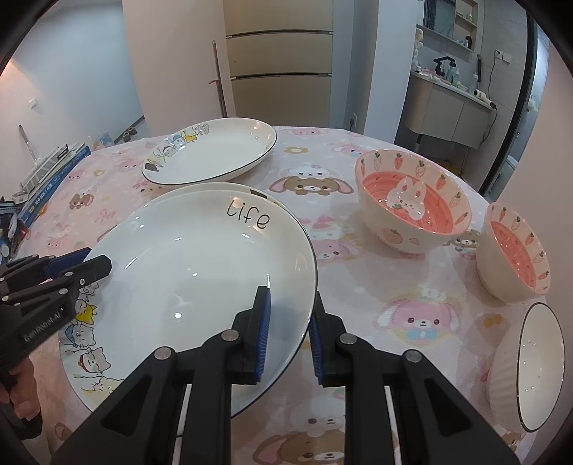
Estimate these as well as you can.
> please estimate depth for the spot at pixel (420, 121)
About 109.3 centimetres.
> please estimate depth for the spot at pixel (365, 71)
About 97.3 centimetres.
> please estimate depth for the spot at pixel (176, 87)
About 122.5 centimetres.
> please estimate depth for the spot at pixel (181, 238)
About 18.8 centimetres.
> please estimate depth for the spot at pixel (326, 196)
About 24.7 centimetres.
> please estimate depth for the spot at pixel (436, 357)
About 12.8 centimetres.
